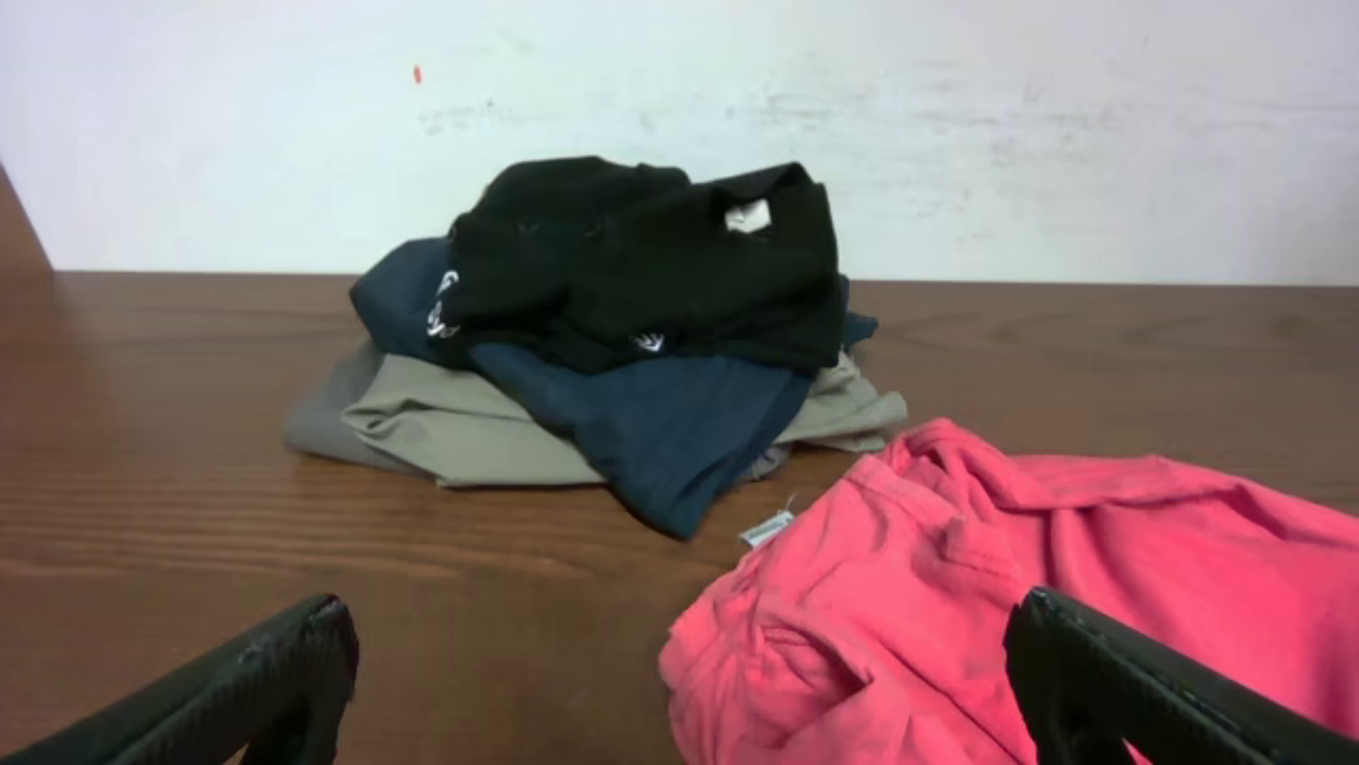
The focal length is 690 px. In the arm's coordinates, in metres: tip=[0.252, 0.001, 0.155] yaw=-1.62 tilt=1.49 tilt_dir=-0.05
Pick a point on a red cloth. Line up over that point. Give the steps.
Red cloth: at (1200, 553)
Spot straight below the gripper: below the image
Offset right in the image ≈ 0.244 m
Offset up in the image ≈ 0.166 m
Image right, in the arm's axes = (cos(yaw), sin(yaw)) = (cos(-1.62), sin(-1.62)) = (-0.049, -0.999)
Image up, in the arm's axes = (-sin(yaw), cos(yaw)) = (0.999, -0.049)
Move = offset right * image right + offset up * image up = 0.244 * (-0.049, -0.999) + 0.166 * (0.999, -0.049) = (0.154, -0.252) m
Goal = tip + move = (0.252, 0.001) + (0.154, -0.252) = (0.406, -0.251) m
Distance to move = sqrt(0.154^2 + (-0.252)^2) = 0.295 m
Lined up before moving (within 0.02 m)? 0.295 >= 0.02, so no
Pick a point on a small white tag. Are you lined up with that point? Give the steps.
Small white tag: at (748, 219)
Spot straight below the gripper: below the image
Offset right in the image ≈ 0.040 m
Offset up in the image ≈ 0.349 m
Image right, in the arm's axes = (cos(yaw), sin(yaw)) = (cos(-1.62), sin(-1.62)) = (-0.049, -0.999)
Image up, in the arm's axes = (-sin(yaw), cos(yaw)) = (0.999, -0.049)
Move = offset right * image right + offset up * image up = 0.040 * (-0.049, -0.999) + 0.349 * (0.999, -0.049) = (0.347, -0.057) m
Goal = tip + move = (0.252, 0.001) + (0.347, -0.057) = (0.599, -0.056) m
Distance to move = sqrt(0.347^2 + (-0.057)^2) = 0.352 m
Lined up (within 0.02 m)? 0.352 >= 0.02, so no
